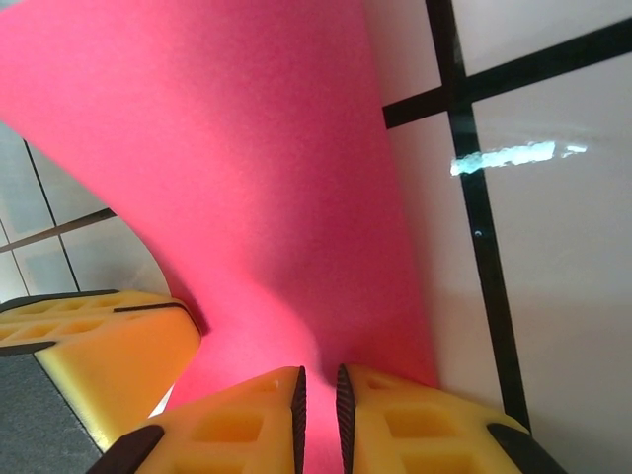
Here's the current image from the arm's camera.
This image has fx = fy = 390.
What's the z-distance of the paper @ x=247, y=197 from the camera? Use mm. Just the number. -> 96
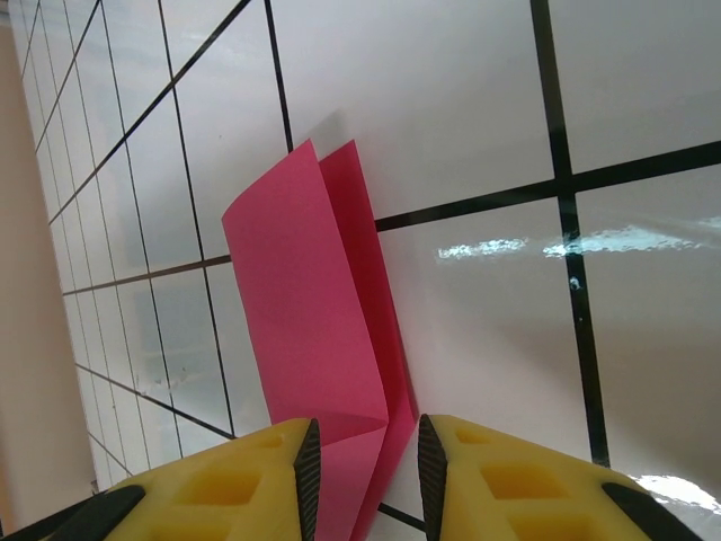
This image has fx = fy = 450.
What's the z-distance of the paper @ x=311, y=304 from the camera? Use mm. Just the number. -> 163
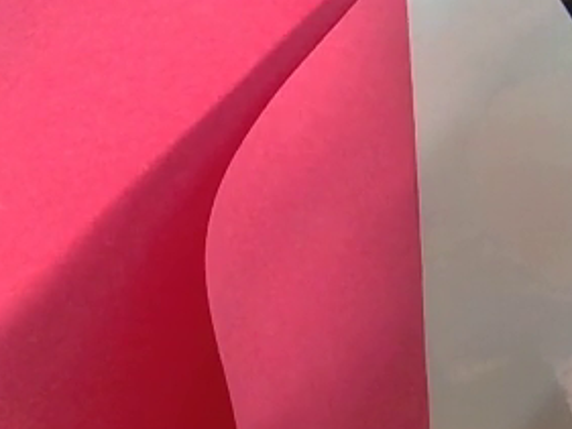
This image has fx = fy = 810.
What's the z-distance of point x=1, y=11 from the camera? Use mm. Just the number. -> 100
